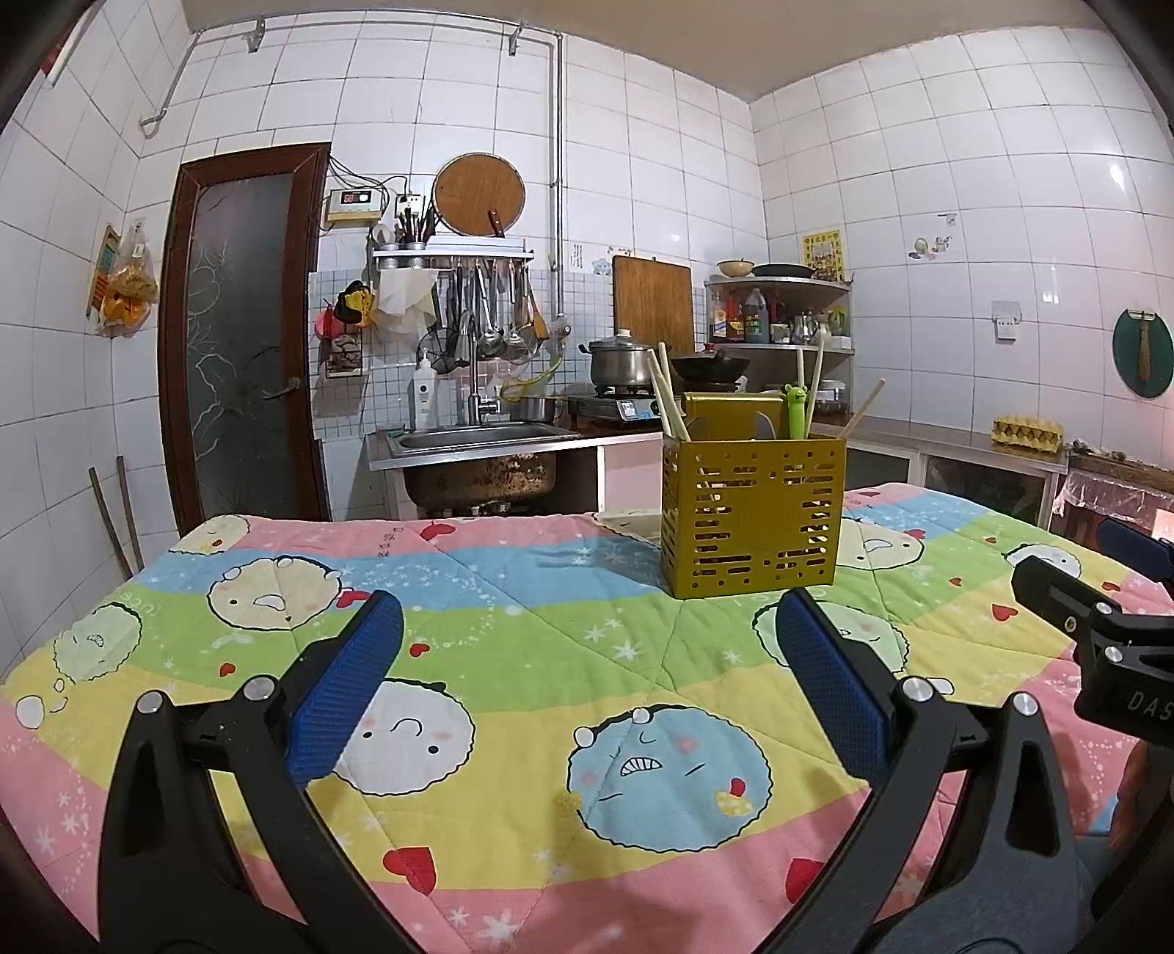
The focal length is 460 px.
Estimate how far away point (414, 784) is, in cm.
16.2
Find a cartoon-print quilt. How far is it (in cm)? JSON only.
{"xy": [580, 759], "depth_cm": 18.8}
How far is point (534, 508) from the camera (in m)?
1.52
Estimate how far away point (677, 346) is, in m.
2.00
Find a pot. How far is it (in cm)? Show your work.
Position in the image: (617, 359)
Endpoints: (615, 335), (616, 387)
Size in the image = √((616 − 615)² + (387 − 335)²) = 52 px
Real size ≈ 17.5 cm
Distance from the camera = focal length × real size ÷ size in the image = 460 × 17.5 ÷ 52 = 154.8 cm
